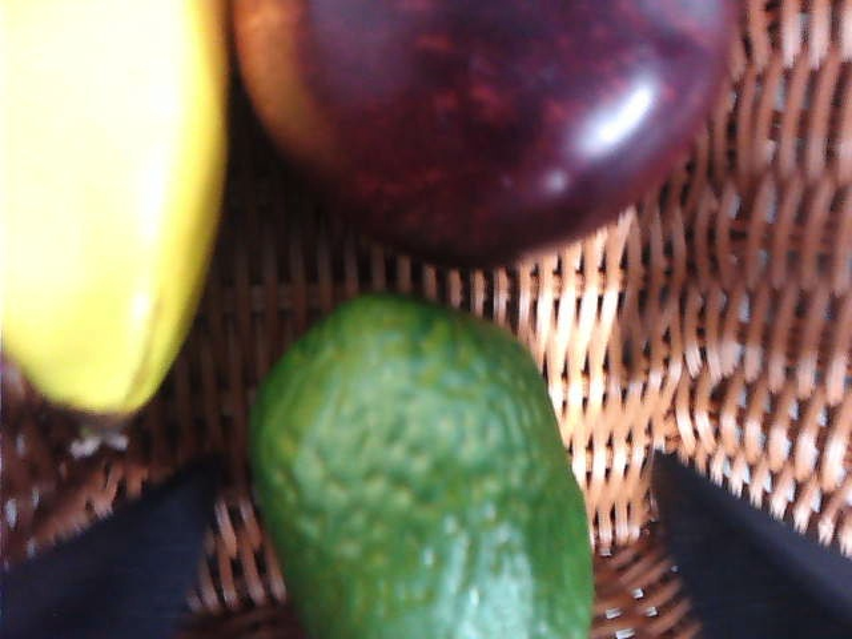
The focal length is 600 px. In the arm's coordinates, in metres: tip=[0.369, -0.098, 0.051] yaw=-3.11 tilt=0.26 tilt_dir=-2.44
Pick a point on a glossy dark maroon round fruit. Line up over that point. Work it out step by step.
Glossy dark maroon round fruit: at (494, 120)
Spot straight below the gripper: (440, 465)
Error right in the image: about -0.001 m
Error up in the image: about 0.063 m
Image right, in the arm's axes = (cos(yaw), sin(yaw)) = (cos(-3.11), sin(-3.11)) = (-1.000, -0.032)
Image up, in the arm's axes = (-sin(yaw), cos(yaw)) = (0.032, -1.000)
Move = error right * image right + error up * image up = -0.001 * (-1.000, -0.032) + 0.063 * (0.032, -1.000) = (0.003, -0.063) m
Goal = tip + move = (0.369, -0.098) + (0.003, -0.063) = (0.372, -0.161) m
Distance to move = sqrt(0.003^2 + (-0.063)^2) = 0.063 m
Lined up already (within 0.02 m)? 0.063 >= 0.02, so no
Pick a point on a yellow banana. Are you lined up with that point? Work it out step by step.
Yellow banana: at (107, 200)
Spot straight below the gripper: (440, 465)
Error right in the image: about -0.051 m
Error up in the image: about 0.054 m
Image right, in the arm's axes = (cos(yaw), sin(yaw)) = (cos(-3.11), sin(-3.11)) = (-1.000, -0.032)
Image up, in the arm's axes = (-sin(yaw), cos(yaw)) = (0.032, -1.000)
Move = error right * image right + error up * image up = -0.051 * (-1.000, -0.032) + 0.054 * (0.032, -1.000) = (0.053, -0.052) m
Goal = tip + move = (0.369, -0.098) + (0.053, -0.052) = (0.422, -0.150) m
Distance to move = sqrt(0.053^2 + (-0.052)^2) = 0.074 m
Lined up (within 0.02 m)? 0.074 >= 0.02, so no
